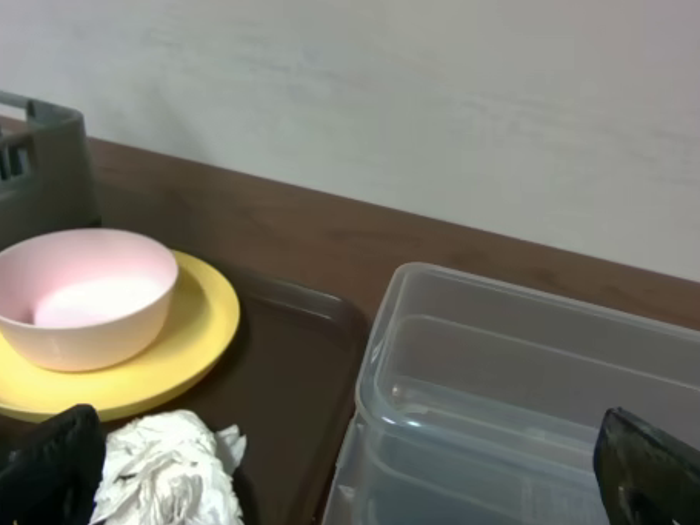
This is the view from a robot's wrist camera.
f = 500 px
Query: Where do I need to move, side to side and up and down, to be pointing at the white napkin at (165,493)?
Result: 0.082m left; 0.116m down
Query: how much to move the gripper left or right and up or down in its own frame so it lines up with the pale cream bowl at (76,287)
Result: 0.196m left; 0.091m down
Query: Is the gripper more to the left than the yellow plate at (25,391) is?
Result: no
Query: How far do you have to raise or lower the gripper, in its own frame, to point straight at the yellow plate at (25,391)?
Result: 0.115m down
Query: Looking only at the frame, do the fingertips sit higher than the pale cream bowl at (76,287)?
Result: no
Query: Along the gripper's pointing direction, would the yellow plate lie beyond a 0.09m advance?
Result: yes
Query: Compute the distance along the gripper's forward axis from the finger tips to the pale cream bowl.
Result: 0.250m
